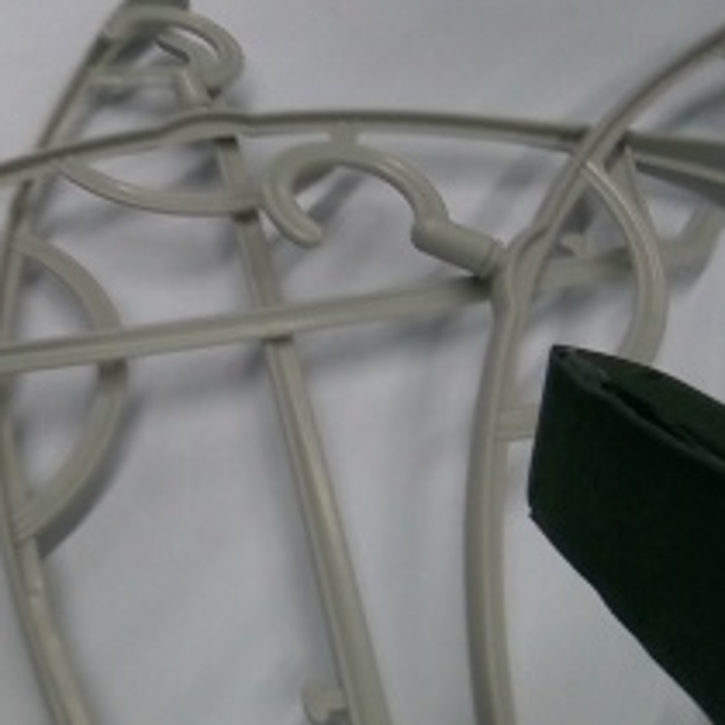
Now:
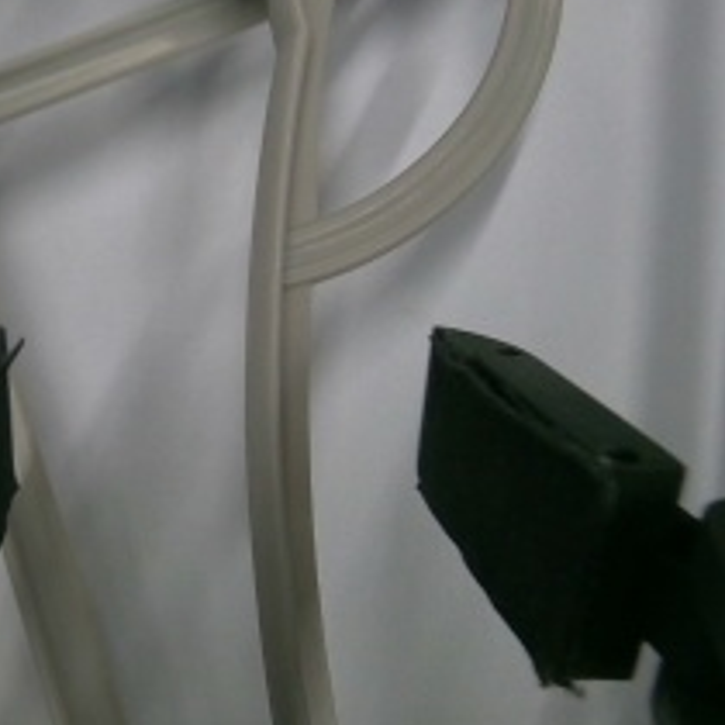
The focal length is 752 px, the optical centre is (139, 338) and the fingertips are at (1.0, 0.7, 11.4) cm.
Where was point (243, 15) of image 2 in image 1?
[471, 296]
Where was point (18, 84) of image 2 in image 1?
[337, 311]
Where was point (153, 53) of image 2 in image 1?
[412, 309]
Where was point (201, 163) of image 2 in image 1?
[433, 375]
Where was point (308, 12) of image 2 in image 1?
[517, 298]
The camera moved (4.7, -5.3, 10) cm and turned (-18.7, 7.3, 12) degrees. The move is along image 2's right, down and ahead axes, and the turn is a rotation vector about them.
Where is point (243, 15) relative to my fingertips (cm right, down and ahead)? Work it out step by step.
Match in image 1: (471, 296)
Lens distortion: small
Without the rotation = (471, 296) rotated by (18.7, -7.3, -12) degrees = (343, -18)
Parallax in x = 343 - 243 = 100 px
Pixels from centre = 343 - 139 = 204 px
Depth = (focal length * move right - pixels from centre * move ahead) / parallax = (752 * 4.7 - 204 * 10) / 100 = (3534.4 - 2040) / 100 = 1494.4 / 100 = 14.9 cm
Right of the camera = (x - centre x) * depth / focal length = (243 - 139) * 14.9 / 752 = 2.1 cm
Down from the camera = (y - centre y) * depth / focal length = (15 - 338) * 14.9 / 752 = -6.4 cm
Offset = (right, down, depth) - fingertips = (2.1, -6.4, 14.9) - (1.0, 0.7, 11.4) = (1.1, -7.1, 3.5) cm
Between the fingers? no
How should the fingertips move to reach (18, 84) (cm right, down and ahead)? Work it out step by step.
Match in image 1: (337, 311)
Lens distortion: small
Without the rotation = (337, 311) rotated by (18.7, -7.3, -12) degrees = (211, 25)
Parallax in x = 211 - 18 = 193 px
Pixels from centre = 211 - 139 = 72 px
Depth = (focal length * move right - pixels from centre * move ahead) / parallax = (752 * 4.7 - 72 * 10) / 193 = (3534.4 - 720) / 193 = 2814.4 / 193 = 14.6 cm
Right of the camera = (x - centre x) * depth / focal length = (18 - 139) * 14.6 / 752 = -2.3 cm
Down from the camera = (y - centre y) * depth / focal length = (84 - 338) * 14.6 / 752 = -4.9 cm
Offset = (right, down, depth) - fingertips = (-2.3, -4.9, 14.6) - (1.0, 0.7, 11.4) = (-3.3, -5.6, 3.2) cm
Between the fingers? no
